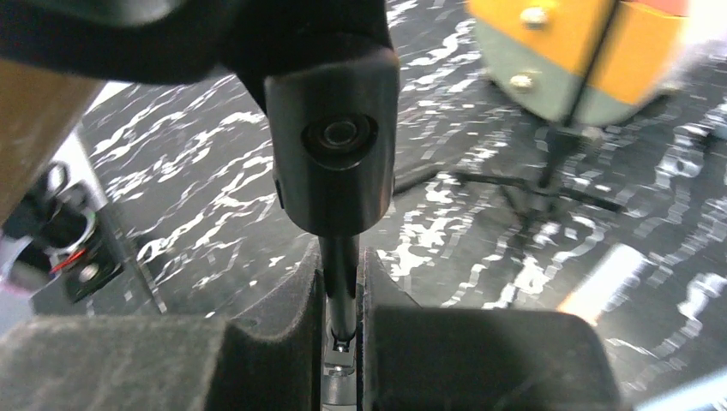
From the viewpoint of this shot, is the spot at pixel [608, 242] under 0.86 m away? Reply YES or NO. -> YES
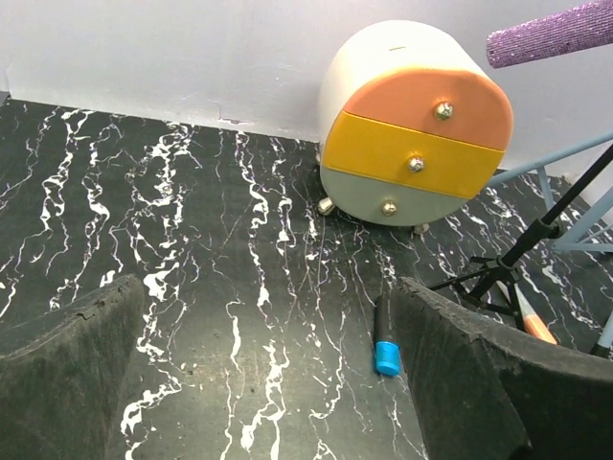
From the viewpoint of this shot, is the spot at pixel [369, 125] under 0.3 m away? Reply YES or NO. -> NO
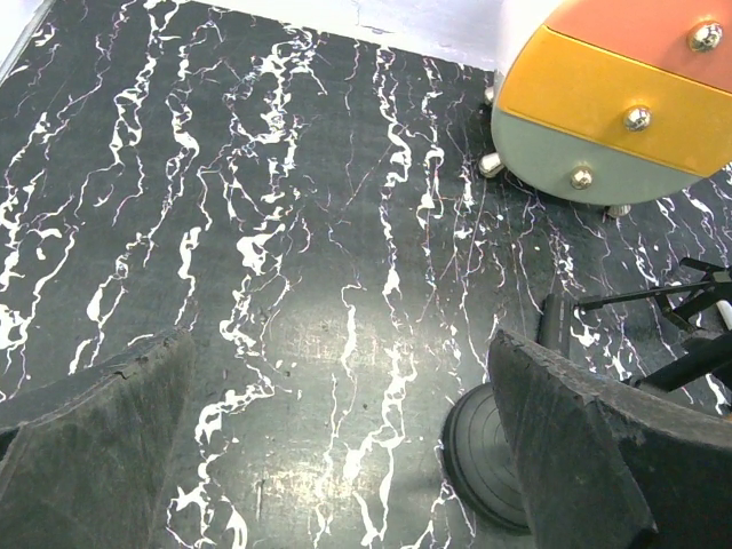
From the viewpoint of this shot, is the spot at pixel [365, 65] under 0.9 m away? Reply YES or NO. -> YES
